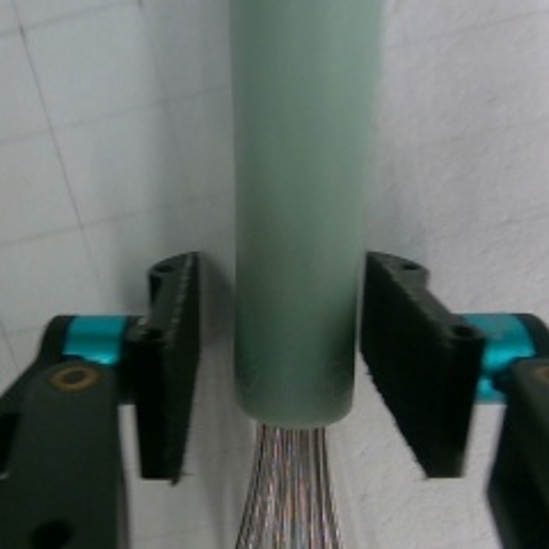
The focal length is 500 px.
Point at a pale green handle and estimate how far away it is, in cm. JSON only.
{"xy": [307, 40], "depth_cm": 6.8}
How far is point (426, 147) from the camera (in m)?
0.097
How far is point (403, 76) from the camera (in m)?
0.094
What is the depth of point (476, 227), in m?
0.101
